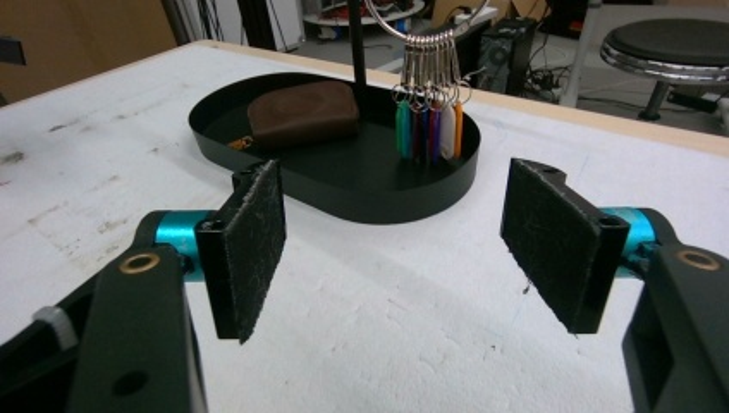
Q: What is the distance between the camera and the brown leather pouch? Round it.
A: 35 centimetres
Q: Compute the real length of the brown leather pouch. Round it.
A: 10 centimetres
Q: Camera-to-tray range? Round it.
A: 32 centimetres
